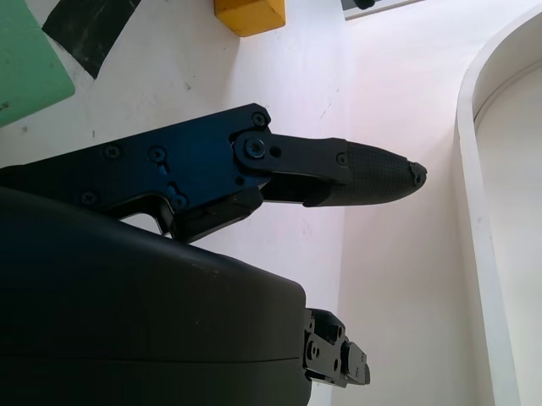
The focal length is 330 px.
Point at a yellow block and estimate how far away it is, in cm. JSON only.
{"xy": [248, 14], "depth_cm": 26.4}
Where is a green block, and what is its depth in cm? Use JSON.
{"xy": [26, 67], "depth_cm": 10.2}
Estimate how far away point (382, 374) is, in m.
0.576
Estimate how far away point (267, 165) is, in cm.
8.8
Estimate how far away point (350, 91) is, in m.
0.712
